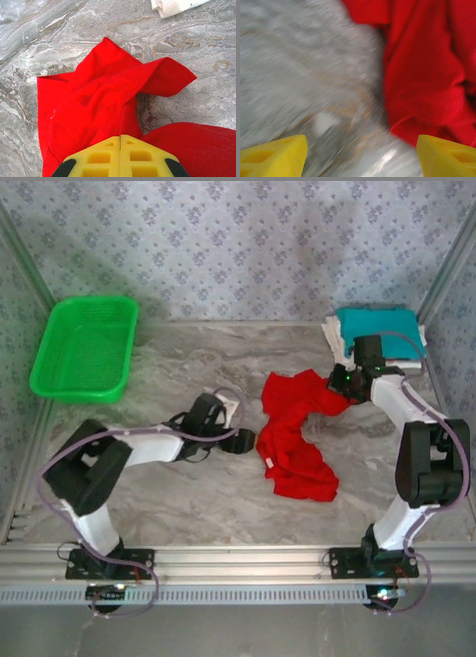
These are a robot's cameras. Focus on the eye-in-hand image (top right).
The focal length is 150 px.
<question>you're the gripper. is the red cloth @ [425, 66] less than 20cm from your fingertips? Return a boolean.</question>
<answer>True</answer>
